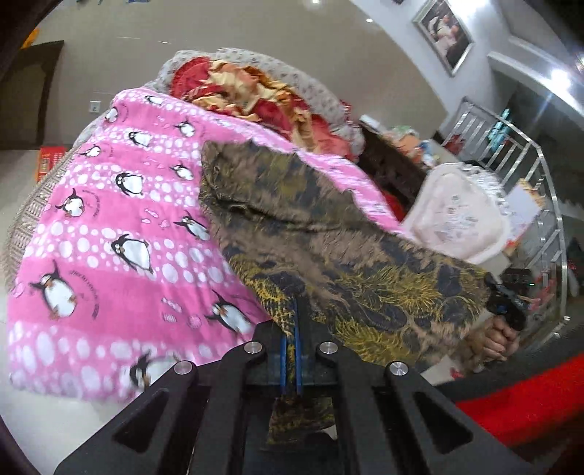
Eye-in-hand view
Operator: Could you work out the distance between the spot at pixel 470,244 and the spot at pixel 183,391? (in inches) Answer in a sentence.
Robot: Measured in 3D, the distance from the spot at pixel 470,244 to the spot at pixel 183,391 is 41.0 inches.
Operator: Which is more close to camera, the spot at pixel 271,327 or the spot at pixel 326,130? Answer in a sentence.
Robot: Of the spot at pixel 271,327 and the spot at pixel 326,130, the one in front from the camera's view is the spot at pixel 271,327.
Operator: Which is closer to where the photo was taken from, the spot at pixel 470,244 or the spot at pixel 440,235? Answer in a sentence.
Robot: Of the two, the spot at pixel 470,244 and the spot at pixel 440,235, the one nearest the camera is the spot at pixel 470,244.
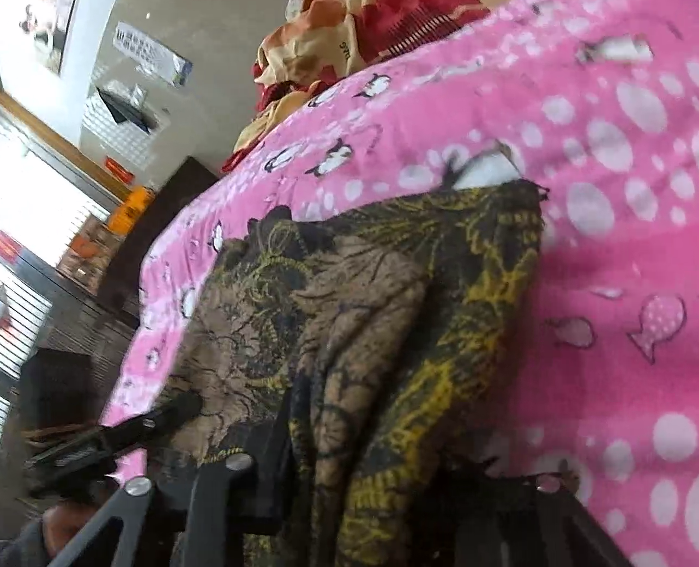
Operator: Could you work out the distance between the spot at pixel 140,146 and the spot at pixel 215,95? (in inches) Answer in a sentence.
Robot: Measured in 3D, the distance from the spot at pixel 140,146 to the spot at pixel 215,95 is 32.8 inches.
Operator: Which is more close to camera, the spot at pixel 214,90 or the spot at pixel 489,295? Answer in a sentence.
Robot: Of the spot at pixel 214,90 and the spot at pixel 489,295, the one in front from the camera's view is the spot at pixel 489,295.
Operator: Which is closer to where the photo was taken from, the spot at pixel 140,146 or the spot at pixel 173,262? Answer in a sentence.
Robot: Of the two, the spot at pixel 140,146 and the spot at pixel 173,262, the one nearest the camera is the spot at pixel 173,262.
